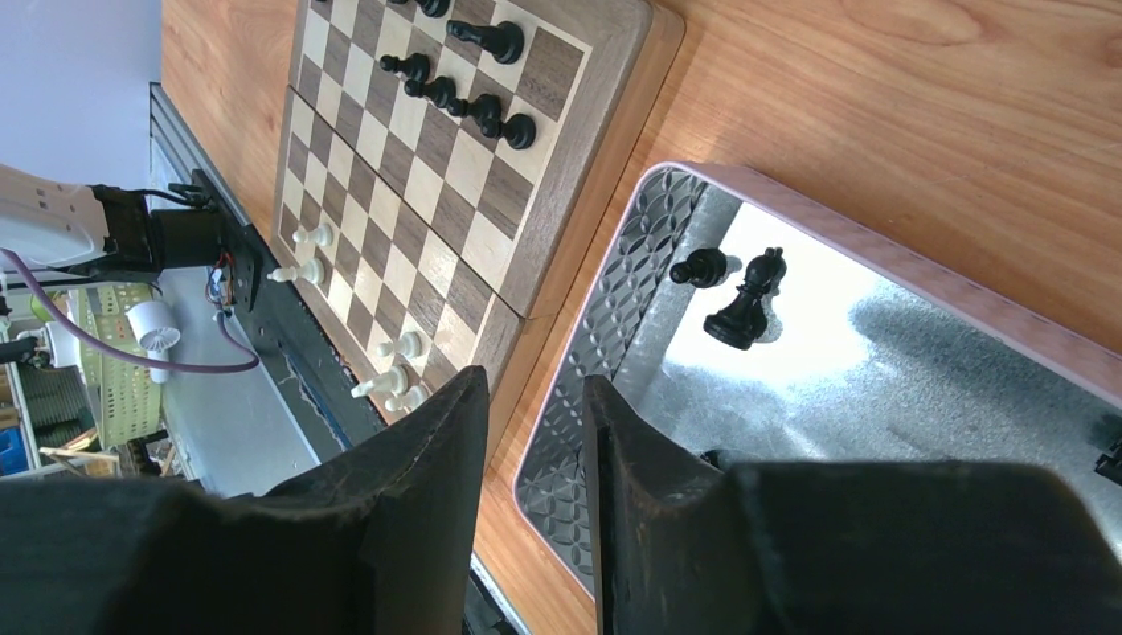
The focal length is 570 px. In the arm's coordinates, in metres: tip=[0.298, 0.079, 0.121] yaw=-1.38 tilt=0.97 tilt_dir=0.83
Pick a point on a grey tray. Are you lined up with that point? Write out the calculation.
Grey tray: pixel (901, 367)
Where the gripper would land, going straight down: (696, 334)
Offset right in the image ≈ 0.066 m
Offset up in the image ≈ -0.006 m
Image right, in the arm's axes = (cos(yaw), sin(yaw)) = (cos(-1.38), sin(-1.38)) = (0.190, -0.982)
Image up, in the arm's axes = (-sin(yaw), cos(yaw)) = (0.982, 0.190)
Move = offset right · image right + offset up · image up = 0.066 · (0.190, -0.982) + (-0.006) · (0.982, 0.190) = (0.007, -0.066) m
Goal = tip + move = (0.298, 0.079) + (0.007, -0.066) = (0.305, 0.013) m
Distance to move = √(0.007² + (-0.066)²) = 0.066 m
Lined up (within 0.02 m)? 0.066 ≥ 0.02, so no
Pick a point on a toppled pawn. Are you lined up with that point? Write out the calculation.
Toppled pawn: pixel (390, 382)
Where the gripper would land, going straight down: (696, 334)
Offset right in the image ≈ -0.203 m
Offset up in the image ≈ -0.054 m
Image right, in the arm's axes = (cos(yaw), sin(yaw)) = (cos(-1.38), sin(-1.38)) = (0.190, -0.982)
Image up, in the arm's axes = (-sin(yaw), cos(yaw)) = (0.982, 0.190)
Move = offset right · image right + offset up · image up = -0.203 · (0.190, -0.982) + (-0.054) · (0.982, 0.190) = (-0.092, 0.189) m
Goal = tip + move = (0.298, 0.079) + (-0.092, 0.189) = (0.206, 0.268) m
Distance to move = √((-0.092)² + 0.189²) = 0.210 m
Lined up (within 0.02 m)? 0.210 ≥ 0.02, so no
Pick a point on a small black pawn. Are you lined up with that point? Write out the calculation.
Small black pawn: pixel (414, 66)
Where the gripper would land, going straight down: (696, 334)
Offset right in the image ≈ -0.159 m
Offset up in the image ≈ 0.123 m
Image right, in the arm's axes = (cos(yaw), sin(yaw)) = (cos(-1.38), sin(-1.38)) = (0.190, -0.982)
Image up, in the arm's axes = (-sin(yaw), cos(yaw)) = (0.982, 0.190)
Move = offset right · image right + offset up · image up = -0.159 · (0.190, -0.982) + 0.123 · (0.982, 0.190) = (0.091, 0.180) m
Goal = tip + move = (0.298, 0.079) + (0.091, 0.180) = (0.389, 0.259) m
Distance to move = √(0.091² + 0.180²) = 0.202 m
Lined up (within 0.02 m)? 0.202 ≥ 0.02, so no
